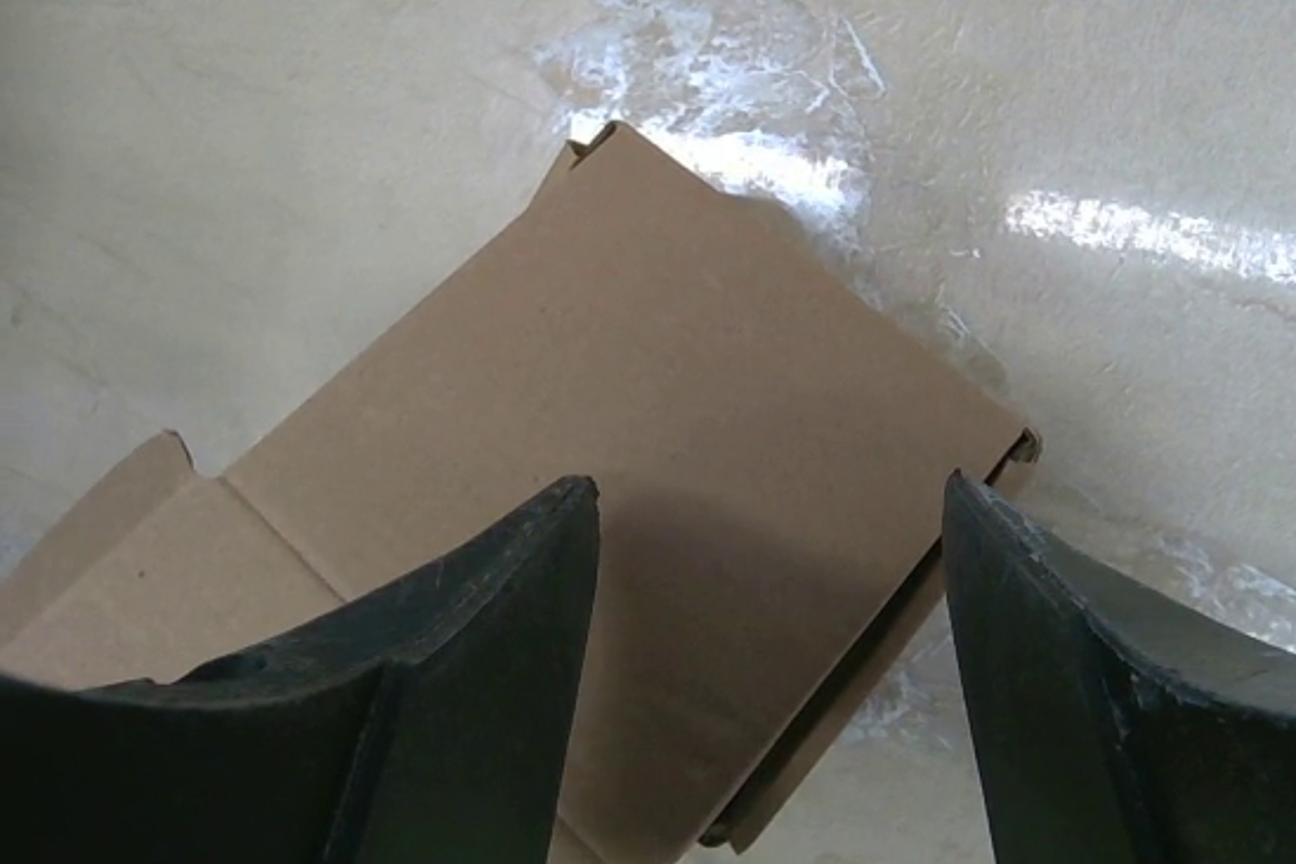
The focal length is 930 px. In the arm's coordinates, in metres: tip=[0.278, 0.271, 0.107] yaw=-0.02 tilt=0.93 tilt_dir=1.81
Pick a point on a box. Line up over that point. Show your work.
Box: at (643, 341)
Going straight down, the gripper lands at: (793, 487)
Offset right in the picture ≈ -0.030 m
Offset up in the picture ≈ 0.025 m
Picture right, in the arm's axes = (cos(yaw), sin(yaw)) = (cos(-0.02), sin(-0.02)) = (1.000, -0.020)
Picture up, in the arm's axes = (-sin(yaw), cos(yaw)) = (0.020, 1.000)
Move = offset right × picture right + offset up × picture up = -0.030 × (1.000, -0.020) + 0.025 × (0.020, 1.000) = (-0.029, 0.026) m
Target = tip + move = (0.278, 0.271) + (-0.029, 0.026) = (0.249, 0.297) m
Length of the move = √((-0.029)² + 0.026²) = 0.039 m
Lined up to begin with (within 0.02 m)? 0.039 ≥ 0.02, so no
